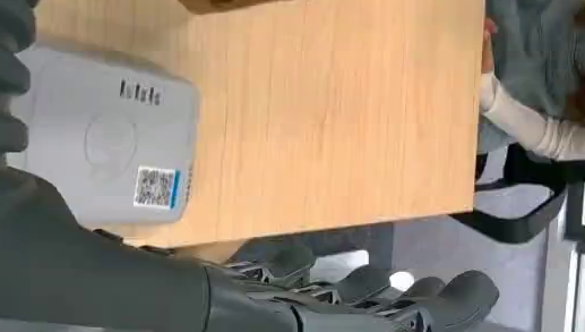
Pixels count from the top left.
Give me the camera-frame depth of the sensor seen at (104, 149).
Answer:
around 26.7cm
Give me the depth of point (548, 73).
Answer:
around 85.7cm
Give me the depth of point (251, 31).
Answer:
around 36.4cm
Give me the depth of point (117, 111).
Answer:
around 27.0cm
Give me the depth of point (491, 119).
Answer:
around 91.8cm
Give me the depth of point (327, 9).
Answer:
around 41.9cm
